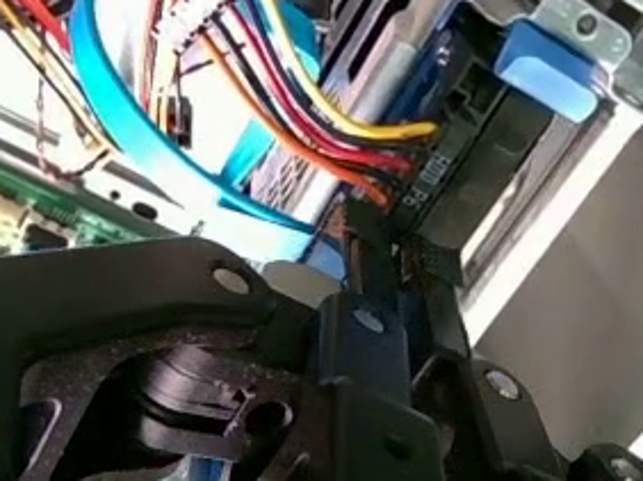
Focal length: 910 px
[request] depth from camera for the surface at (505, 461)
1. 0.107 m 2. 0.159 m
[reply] 1. 0.107 m
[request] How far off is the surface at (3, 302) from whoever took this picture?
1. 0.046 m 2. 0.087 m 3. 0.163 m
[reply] 2. 0.087 m
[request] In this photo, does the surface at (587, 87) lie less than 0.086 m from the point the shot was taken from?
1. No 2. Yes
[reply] 1. No
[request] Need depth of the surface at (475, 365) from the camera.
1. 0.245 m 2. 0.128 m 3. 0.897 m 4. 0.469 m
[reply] 2. 0.128 m
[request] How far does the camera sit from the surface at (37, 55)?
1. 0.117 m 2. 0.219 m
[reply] 2. 0.219 m
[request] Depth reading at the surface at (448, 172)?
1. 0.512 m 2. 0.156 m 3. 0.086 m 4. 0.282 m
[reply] 2. 0.156 m
